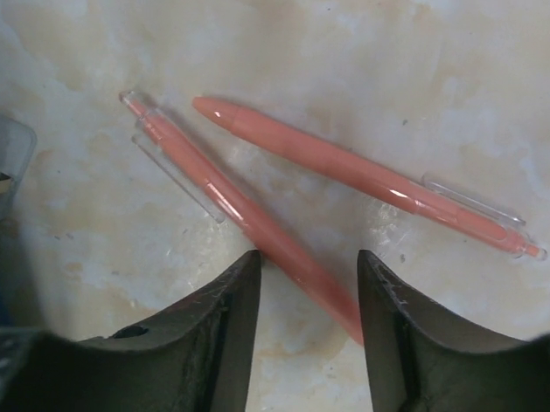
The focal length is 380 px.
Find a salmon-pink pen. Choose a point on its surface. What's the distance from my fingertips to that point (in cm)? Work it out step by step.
Where the fingertips would meet: at (309, 257), depth ≈ 14.9 cm
Salmon-pink pen: at (441, 204), depth ≈ 15.1 cm
Ahead = object depth − fingertip depth = 15.1 − 14.9 = 0.2 cm
Right of the fingertips ≈ 5.3 cm
Down from the fingertips ≈ -2.1 cm
Total distance = √(ahead² + right² + down²) = √(0.2² + 5.3² + (-2.1)²) = 5.7 cm
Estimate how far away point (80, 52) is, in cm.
13.5
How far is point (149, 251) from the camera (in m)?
0.15
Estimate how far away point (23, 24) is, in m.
0.13
